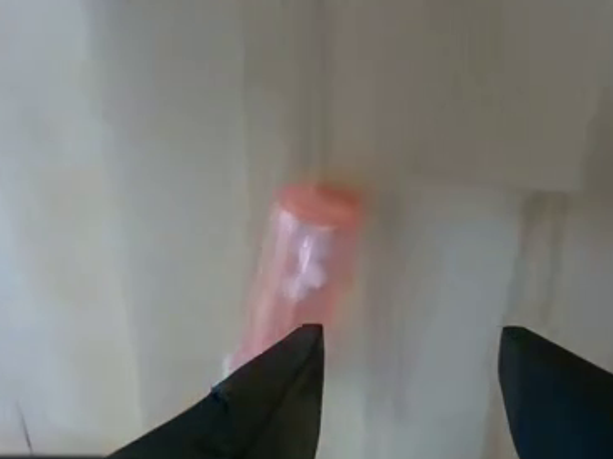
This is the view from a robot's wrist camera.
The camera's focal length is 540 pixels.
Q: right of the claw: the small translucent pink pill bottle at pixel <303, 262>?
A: No
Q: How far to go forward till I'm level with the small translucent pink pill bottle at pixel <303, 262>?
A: 4.4 cm
